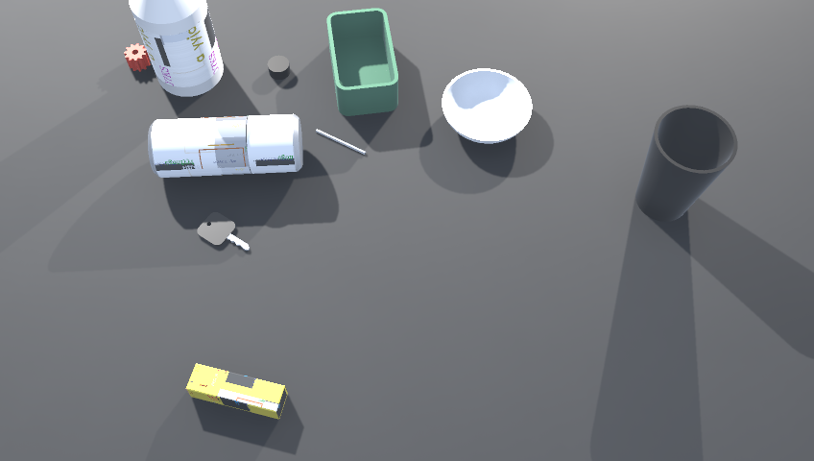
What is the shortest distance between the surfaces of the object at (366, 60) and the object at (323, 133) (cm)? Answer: 3
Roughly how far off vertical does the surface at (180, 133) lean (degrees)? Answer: 83
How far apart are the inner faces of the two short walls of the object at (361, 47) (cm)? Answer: 9
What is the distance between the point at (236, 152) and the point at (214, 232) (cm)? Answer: 8
